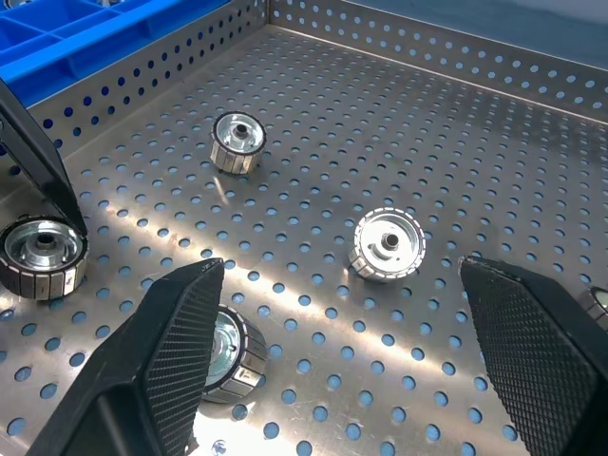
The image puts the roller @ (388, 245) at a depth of 21.7 cm.
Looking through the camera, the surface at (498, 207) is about 28.3 cm away.
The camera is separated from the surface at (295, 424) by 17.5 cm.
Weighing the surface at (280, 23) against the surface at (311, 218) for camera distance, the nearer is the surface at (311, 218).
